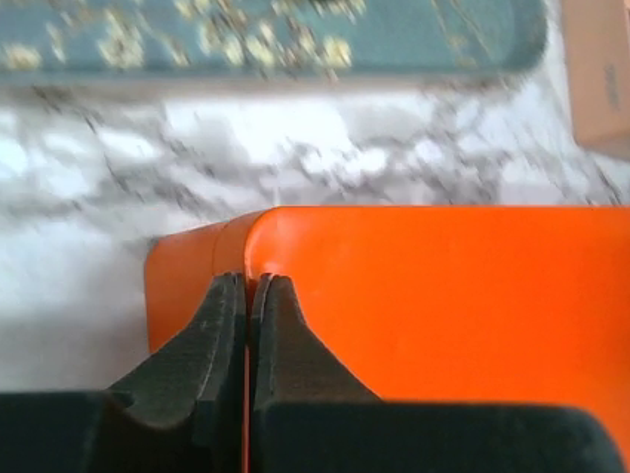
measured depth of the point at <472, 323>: 19 centimetres
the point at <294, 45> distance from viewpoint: 23 centimetres
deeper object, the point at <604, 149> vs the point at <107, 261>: The point at <604, 149>
